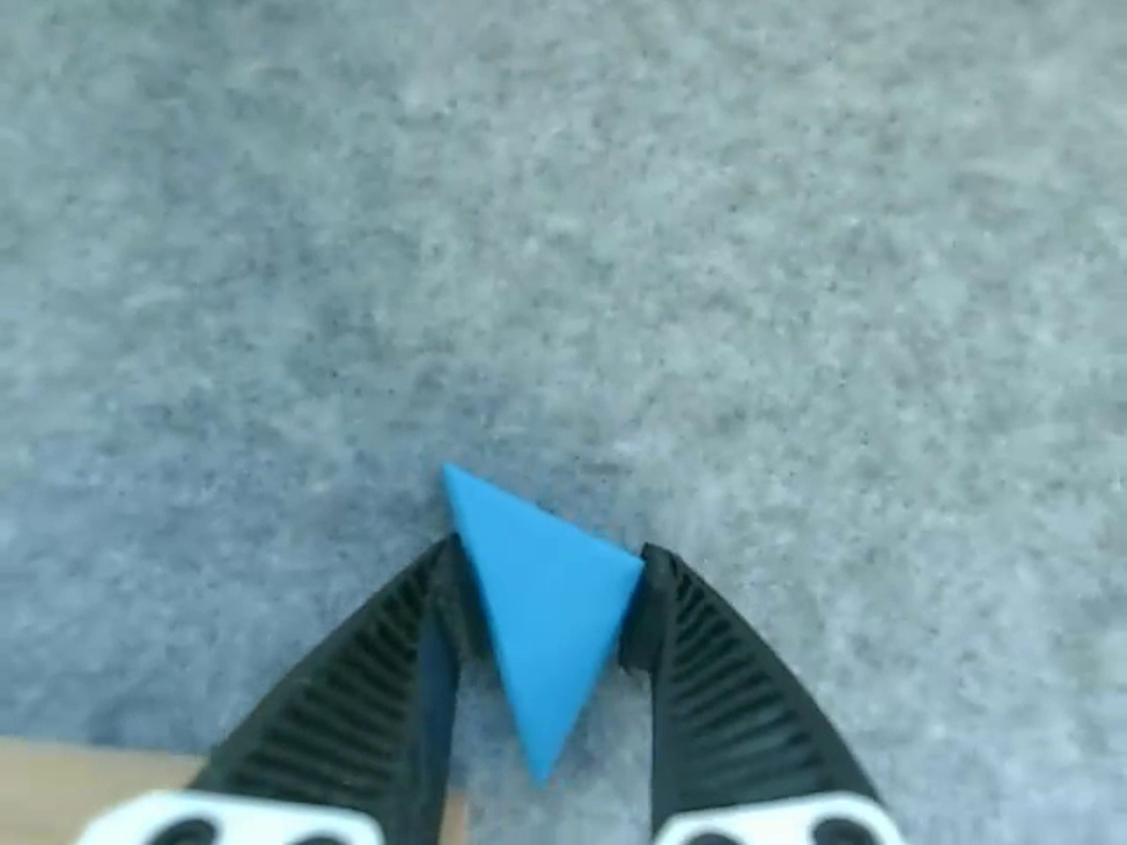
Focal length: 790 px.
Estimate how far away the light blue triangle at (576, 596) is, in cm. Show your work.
True size ≈ 2.2 cm
Endpoints: (489, 623), (640, 577)
Apparent size = √((640 − 489)² + (623 − 577)²) = 158 px
Depth = focal length × true size ÷ apparent size = 790 × 2.2 ÷ 158 = 11.0 cm
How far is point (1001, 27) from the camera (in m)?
0.143
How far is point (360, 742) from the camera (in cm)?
8.4
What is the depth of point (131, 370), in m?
0.125
